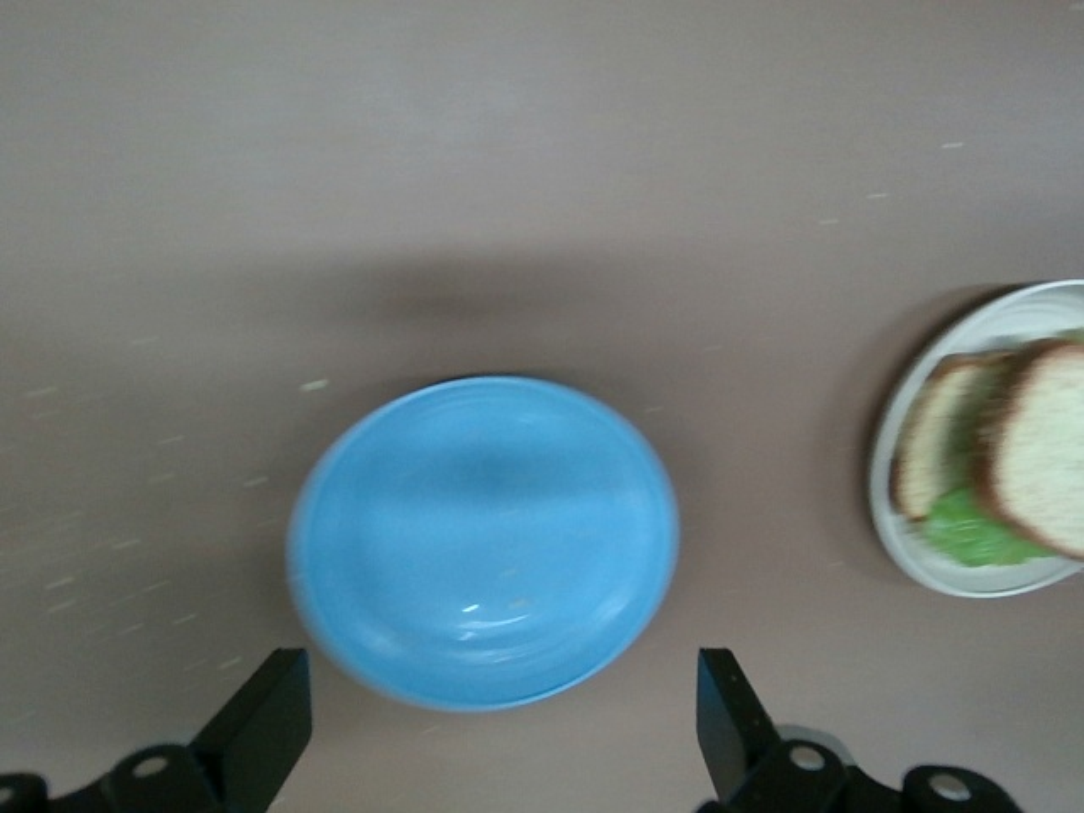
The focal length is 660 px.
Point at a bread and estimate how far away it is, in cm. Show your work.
Location: (1028, 453)
Opposite edges: (1028, 349), (1028, 537)
Apparent size = 537 - 349 = 188 px
Real size ≈ 10.9 cm
Depth = focal length · real size / apparent size = 660 · 10.9 / 188 = 38.3 cm
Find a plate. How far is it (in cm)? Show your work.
Location: (483, 534)
Opposite edges: (290, 543), (676, 543)
Apparent size = 676 - 290 = 386 px
Real size ≈ 20.5 cm
Depth = focal length · real size / apparent size = 660 · 20.5 / 386 = 35.1 cm
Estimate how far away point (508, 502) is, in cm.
36.2
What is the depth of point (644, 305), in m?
0.346
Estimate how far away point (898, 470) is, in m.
0.385
